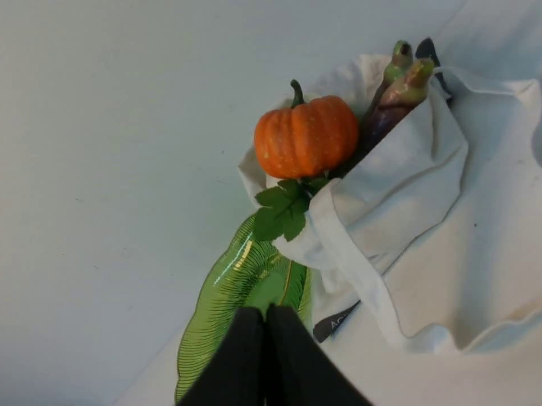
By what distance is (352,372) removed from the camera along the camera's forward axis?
1.353ft

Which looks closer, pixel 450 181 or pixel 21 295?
pixel 450 181

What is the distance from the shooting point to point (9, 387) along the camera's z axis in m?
0.836

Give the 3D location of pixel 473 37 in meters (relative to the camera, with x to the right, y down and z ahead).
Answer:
(0.186, -0.153, 0.490)

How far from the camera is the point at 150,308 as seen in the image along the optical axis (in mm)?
759

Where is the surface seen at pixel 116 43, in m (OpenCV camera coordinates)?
(-0.154, -0.159, 0.504)

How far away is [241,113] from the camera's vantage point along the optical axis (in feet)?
1.904

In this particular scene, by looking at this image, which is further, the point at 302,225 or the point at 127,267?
the point at 127,267

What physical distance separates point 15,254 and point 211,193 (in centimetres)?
27.6

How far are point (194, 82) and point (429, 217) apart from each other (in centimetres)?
28.3

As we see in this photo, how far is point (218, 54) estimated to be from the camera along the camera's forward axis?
1.743 feet

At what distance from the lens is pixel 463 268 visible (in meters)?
0.368

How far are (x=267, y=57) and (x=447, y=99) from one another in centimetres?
18.5

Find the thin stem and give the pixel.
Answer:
(297, 88)

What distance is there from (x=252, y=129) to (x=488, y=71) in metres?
0.254

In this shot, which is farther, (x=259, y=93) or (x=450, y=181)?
(x=259, y=93)

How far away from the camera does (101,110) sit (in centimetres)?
54.8

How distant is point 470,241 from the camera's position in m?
0.375
